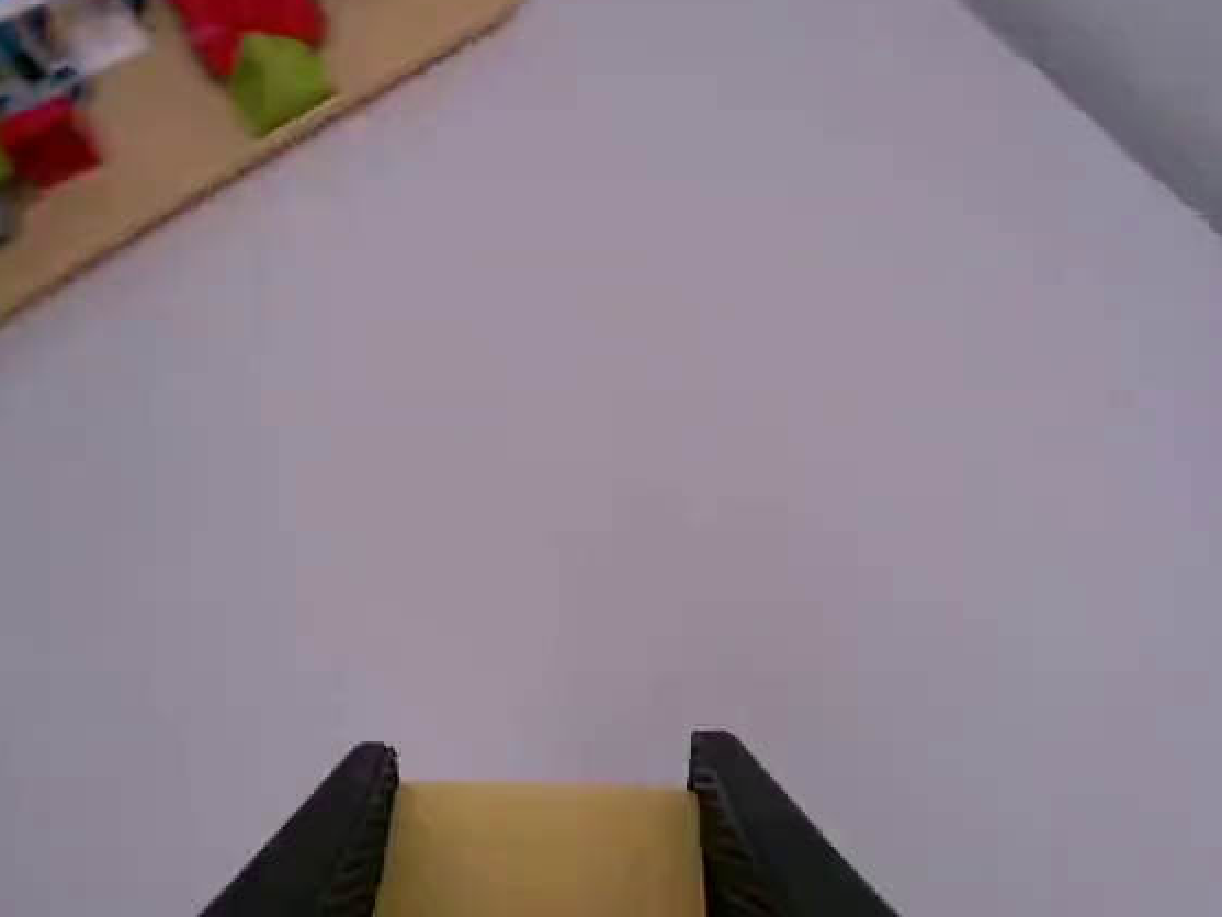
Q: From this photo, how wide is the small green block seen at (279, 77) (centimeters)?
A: 4.4 cm
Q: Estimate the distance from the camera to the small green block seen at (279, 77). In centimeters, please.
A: 37.4 cm
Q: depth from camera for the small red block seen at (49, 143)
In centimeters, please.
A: 37.7 cm
